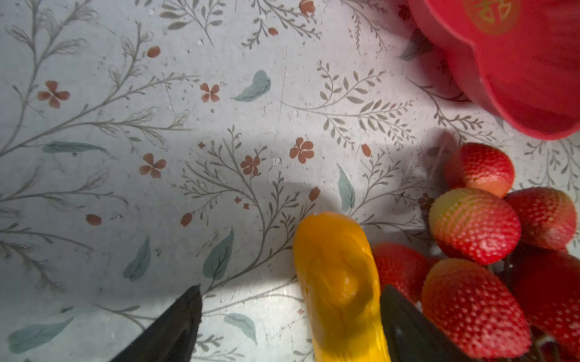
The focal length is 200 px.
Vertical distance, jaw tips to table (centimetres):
4
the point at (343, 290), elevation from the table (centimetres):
5
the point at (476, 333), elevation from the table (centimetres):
7
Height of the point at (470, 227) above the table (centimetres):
5
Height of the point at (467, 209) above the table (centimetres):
5
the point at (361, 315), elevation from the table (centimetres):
5
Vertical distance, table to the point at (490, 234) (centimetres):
6
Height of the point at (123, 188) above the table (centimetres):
0
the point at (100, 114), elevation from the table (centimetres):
0
